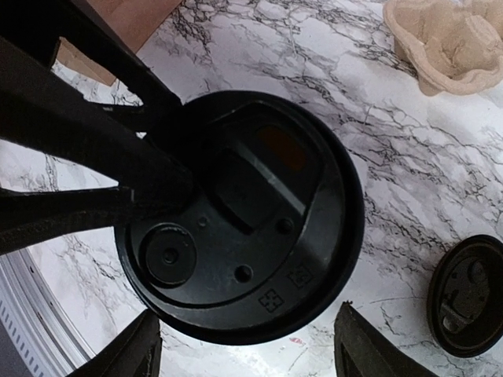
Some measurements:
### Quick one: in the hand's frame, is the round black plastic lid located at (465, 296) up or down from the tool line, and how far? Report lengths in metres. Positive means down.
0.051

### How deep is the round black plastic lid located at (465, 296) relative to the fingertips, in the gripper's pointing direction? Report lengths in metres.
0.032

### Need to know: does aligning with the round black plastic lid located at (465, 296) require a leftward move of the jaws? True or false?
false

